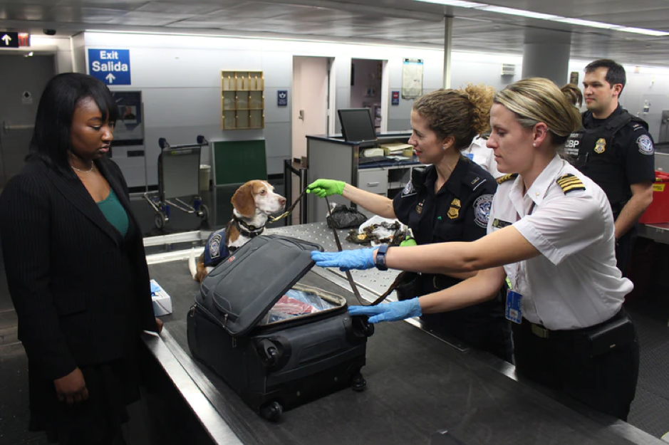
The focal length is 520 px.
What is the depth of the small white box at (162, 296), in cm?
229.3
